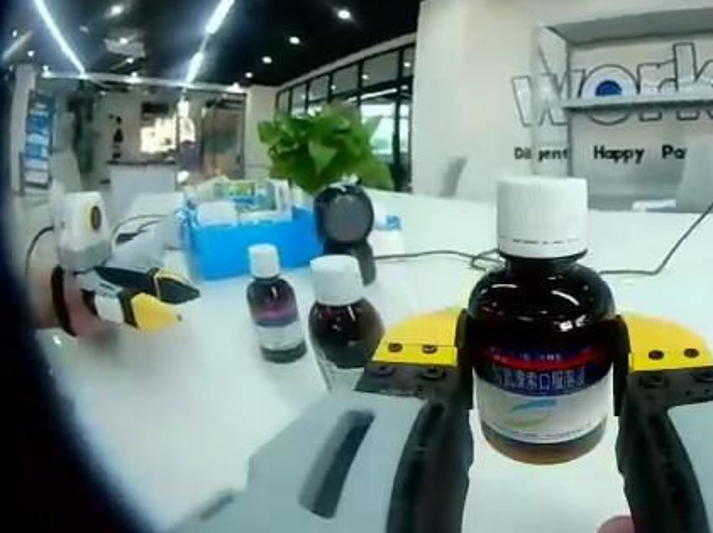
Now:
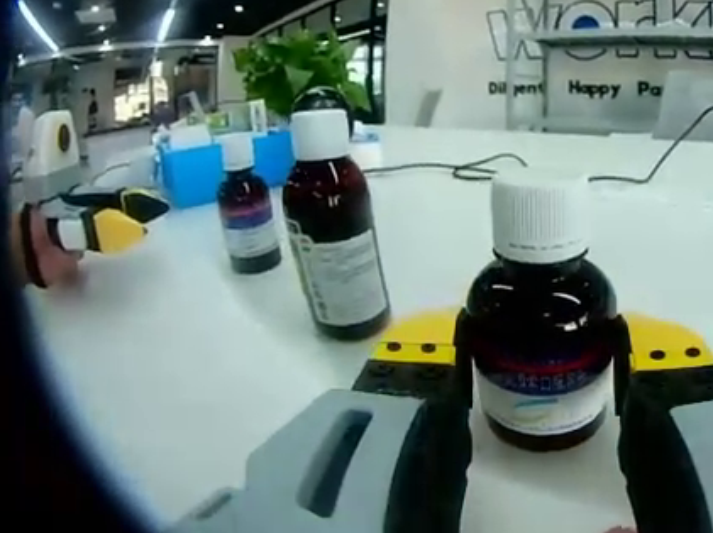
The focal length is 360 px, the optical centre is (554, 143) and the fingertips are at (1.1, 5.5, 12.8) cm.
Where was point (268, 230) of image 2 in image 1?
[294, 329]
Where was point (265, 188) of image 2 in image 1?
[291, 291]
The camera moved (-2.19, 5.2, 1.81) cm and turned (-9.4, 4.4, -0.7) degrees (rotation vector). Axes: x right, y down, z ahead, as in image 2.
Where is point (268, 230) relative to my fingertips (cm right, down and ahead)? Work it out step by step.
In image 1: (294, 329)
Lens distortion: too large to triangulate
Estimated depth ≈ 19.9 cm
Right of the camera ≈ -21.4 cm
Down from the camera ≈ 6.6 cm
From the fingertips = (right, down, depth) − fingertips = (-21.4, 6.6, 19.9) − (1.1, 5.5, 12.8) = (-22.5, 1.1, 7.1) cm
If I closed now, would that point be between the fingertips? no
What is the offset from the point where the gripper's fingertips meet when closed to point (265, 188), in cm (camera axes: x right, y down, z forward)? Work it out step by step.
In image 1: (291, 291)
Lens distortion: too large to triangulate
Estimated depth ≈ 20.3 cm
Right of the camera ≈ -21.7 cm
Down from the camera ≈ 3.4 cm
From the fingertips = (right, down, depth) − fingertips = (-21.7, 3.4, 20.3) − (1.1, 5.5, 12.8) = (-22.8, -2.1, 7.5) cm
If I closed now, would that point be between the fingertips? no
